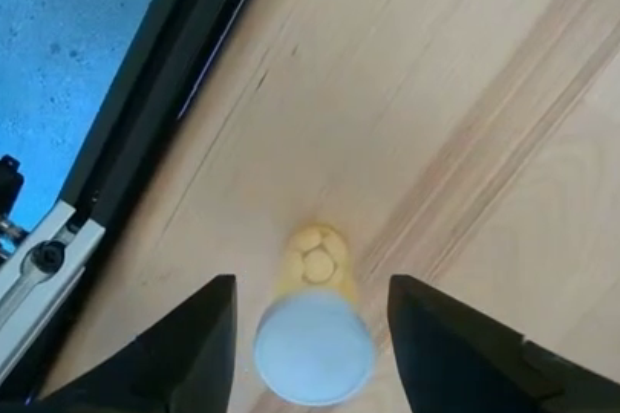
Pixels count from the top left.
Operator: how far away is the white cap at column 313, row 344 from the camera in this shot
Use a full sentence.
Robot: The white cap at column 313, row 344 sits 0.11 m from the camera.
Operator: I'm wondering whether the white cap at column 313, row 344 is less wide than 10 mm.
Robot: Nope.
